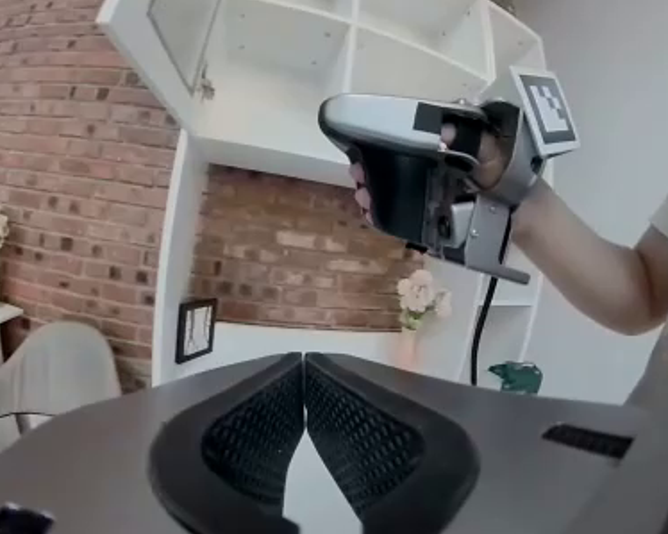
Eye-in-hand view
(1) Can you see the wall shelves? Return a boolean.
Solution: True
